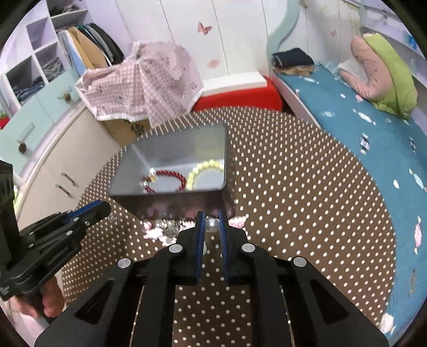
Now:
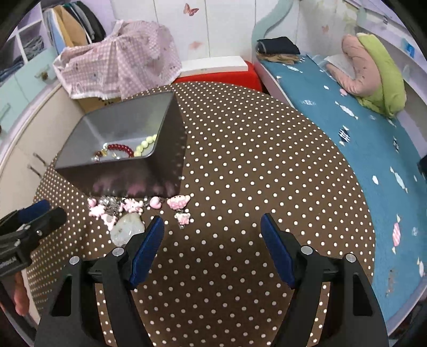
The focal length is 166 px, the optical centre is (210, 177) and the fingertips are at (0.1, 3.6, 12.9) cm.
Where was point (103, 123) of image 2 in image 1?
[149, 151]
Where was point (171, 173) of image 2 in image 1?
[230, 198]
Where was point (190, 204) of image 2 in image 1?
[247, 224]
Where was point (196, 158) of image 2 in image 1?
[246, 183]
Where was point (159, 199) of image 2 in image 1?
[218, 221]
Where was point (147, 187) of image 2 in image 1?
[205, 211]
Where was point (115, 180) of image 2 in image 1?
[170, 204]
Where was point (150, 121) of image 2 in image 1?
[199, 149]
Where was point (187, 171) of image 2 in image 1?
[239, 195]
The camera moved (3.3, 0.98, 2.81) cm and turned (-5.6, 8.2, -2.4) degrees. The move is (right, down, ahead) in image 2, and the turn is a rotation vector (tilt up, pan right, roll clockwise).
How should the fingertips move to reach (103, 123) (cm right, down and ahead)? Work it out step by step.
Match in image 1: (149, 151)
Lens distortion: too large to triangulate
Estimated depth ≈ 19.1 cm
Right of the camera ≈ -15.4 cm
Down from the camera ≈ -7.7 cm
From the fingertips = (right, down, depth) - fingertips = (-15.4, -7.7, 19.1) - (0.1, 3.6, 12.9) = (-15.5, -11.3, 6.2) cm
Between the fingers? no
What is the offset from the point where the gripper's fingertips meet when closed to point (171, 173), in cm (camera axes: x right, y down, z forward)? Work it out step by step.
Match in image 1: (230, 198)
Lens distortion: small
Without the rotation = (230, 198) rotated by (5.6, -8.2, 2.4) degrees = (206, 182)
Parallax in x = 206 - 171 = 35 px
Pixels from centre = 206 - 210 = -4 px
Depth = (focal length · move right - pixels from centre · move ahead) / parallax = (166 · 3.3 - (-4) · 2.81) / 35 = (547.8 - (-11.24)) / 35 = 559.04 / 35 = 16.0 cm
Right of the camera = (x - centre x) · depth / focal length = (171 - 210) · 16.0 / 166 = -3.8 cm
Down from the camera = (y - centre y) · depth / focal length = (173 - 177) · 16.0 / 166 = -0.4 cm
From the fingertips = (right, down, depth) - fingertips = (-3.8, -0.4, 16.0) - (0.1, 3.6, 12.9) = (-3.9, -4.0, 3.1) cm
Between the fingers? no
